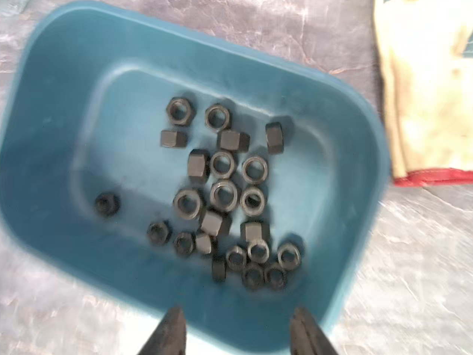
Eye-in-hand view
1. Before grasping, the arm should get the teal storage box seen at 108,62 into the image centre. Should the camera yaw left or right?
left
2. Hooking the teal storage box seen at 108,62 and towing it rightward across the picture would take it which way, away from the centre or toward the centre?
toward the centre
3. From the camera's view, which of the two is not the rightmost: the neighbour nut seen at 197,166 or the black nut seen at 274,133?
the neighbour nut
